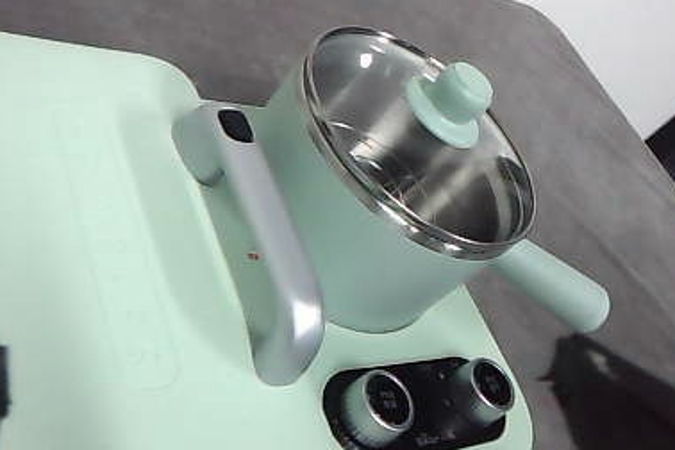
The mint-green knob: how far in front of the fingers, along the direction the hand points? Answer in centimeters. 30.3 cm
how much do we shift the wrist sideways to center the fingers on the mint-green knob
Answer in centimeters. right 8.6 cm
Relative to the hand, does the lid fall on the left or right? right
